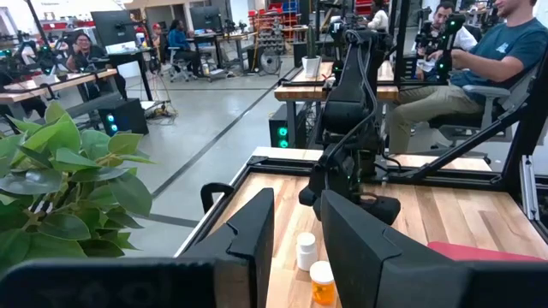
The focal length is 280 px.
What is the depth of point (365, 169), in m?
0.803
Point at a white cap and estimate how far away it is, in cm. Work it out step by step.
Pixel: (320, 269)
Edge pixels: (321, 261), (321, 283)
Size in the image = 283 − 261 = 22 px
Real size ≈ 3.9 cm
Distance from the camera = focal length × real size / size in the image = 280 × 3.9 / 22 = 49.6 cm
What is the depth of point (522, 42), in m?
1.544
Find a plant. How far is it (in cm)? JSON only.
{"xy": [71, 192], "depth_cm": 20.4}
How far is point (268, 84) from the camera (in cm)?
575.0
